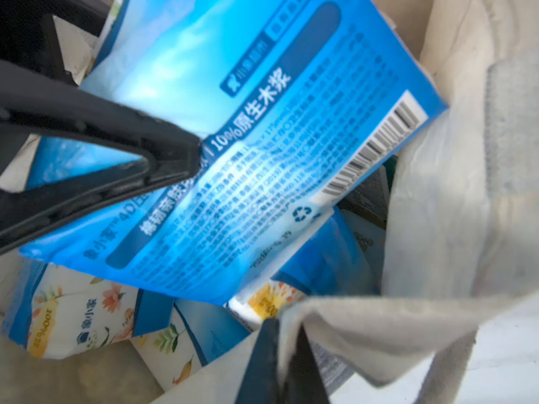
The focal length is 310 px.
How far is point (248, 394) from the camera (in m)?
0.066
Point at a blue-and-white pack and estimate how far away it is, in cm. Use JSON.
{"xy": [248, 42], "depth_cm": 8.8}
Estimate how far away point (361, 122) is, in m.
0.099
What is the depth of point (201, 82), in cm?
9.1
